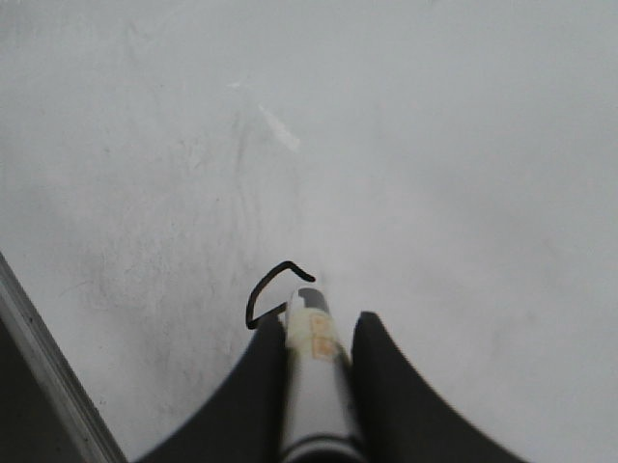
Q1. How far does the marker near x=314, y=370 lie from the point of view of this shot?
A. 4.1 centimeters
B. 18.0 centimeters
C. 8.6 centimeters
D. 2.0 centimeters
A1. C.

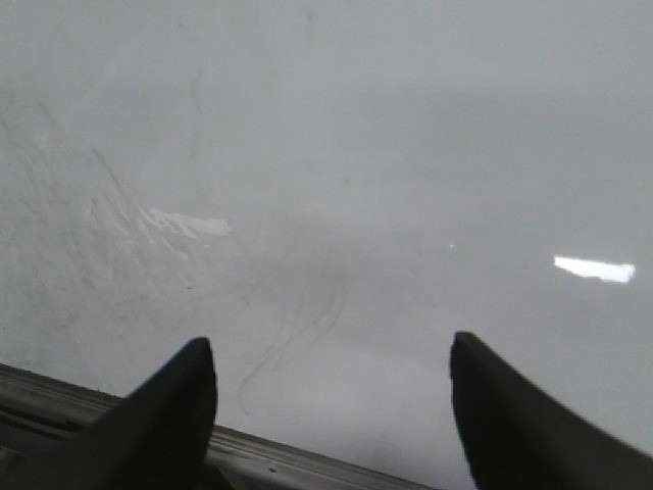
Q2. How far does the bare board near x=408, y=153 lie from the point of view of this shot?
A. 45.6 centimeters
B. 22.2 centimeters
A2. B.

